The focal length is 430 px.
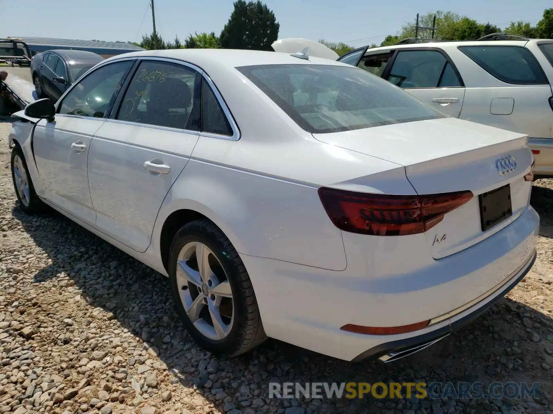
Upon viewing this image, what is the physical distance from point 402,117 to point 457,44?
3.19 m

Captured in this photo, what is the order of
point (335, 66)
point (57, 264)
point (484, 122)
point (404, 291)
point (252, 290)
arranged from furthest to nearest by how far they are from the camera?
point (484, 122) → point (57, 264) → point (335, 66) → point (252, 290) → point (404, 291)

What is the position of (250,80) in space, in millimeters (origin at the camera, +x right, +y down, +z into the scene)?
(-138, -657, 2262)

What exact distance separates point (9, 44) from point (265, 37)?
36.3 metres

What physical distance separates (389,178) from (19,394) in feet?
6.77

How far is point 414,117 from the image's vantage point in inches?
94.7

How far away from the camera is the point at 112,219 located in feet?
9.66

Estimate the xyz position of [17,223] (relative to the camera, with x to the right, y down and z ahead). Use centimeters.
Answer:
(-258, 16, 434)

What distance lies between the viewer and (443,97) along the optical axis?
4.74 meters

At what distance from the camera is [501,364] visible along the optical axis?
2.32 metres

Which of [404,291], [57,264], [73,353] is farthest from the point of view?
[57,264]

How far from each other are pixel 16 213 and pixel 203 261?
3.35 meters

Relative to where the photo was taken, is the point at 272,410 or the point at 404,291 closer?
the point at 404,291

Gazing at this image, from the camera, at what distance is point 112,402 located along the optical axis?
2125 mm

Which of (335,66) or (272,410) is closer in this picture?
(272,410)

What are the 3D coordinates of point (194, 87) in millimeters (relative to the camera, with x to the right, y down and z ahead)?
(-466, -685, 2479)

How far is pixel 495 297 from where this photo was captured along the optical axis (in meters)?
2.02

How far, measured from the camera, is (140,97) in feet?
9.52

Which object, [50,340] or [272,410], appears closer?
[272,410]

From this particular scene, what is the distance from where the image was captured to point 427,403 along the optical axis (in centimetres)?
209

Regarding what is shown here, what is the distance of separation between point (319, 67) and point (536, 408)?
7.19ft

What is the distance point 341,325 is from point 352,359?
163 mm

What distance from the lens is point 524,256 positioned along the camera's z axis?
217 centimetres
